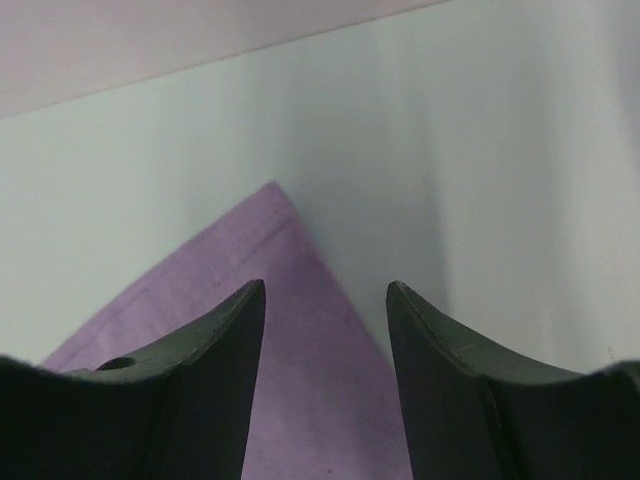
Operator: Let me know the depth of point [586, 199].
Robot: ~140 millimetres
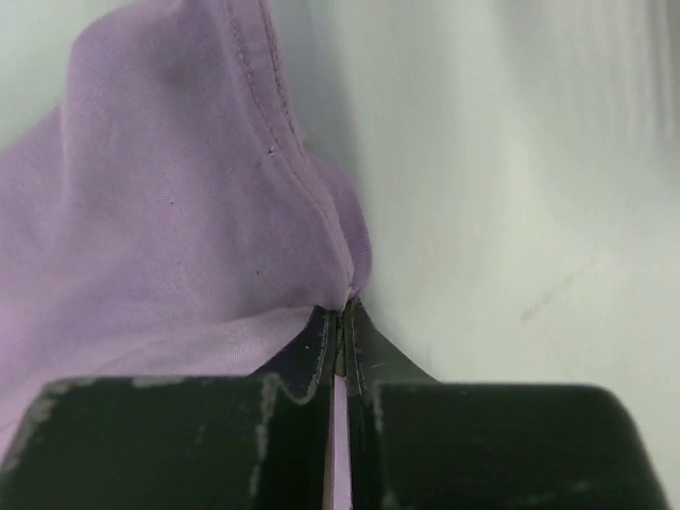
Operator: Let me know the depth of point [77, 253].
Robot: ~142 millimetres
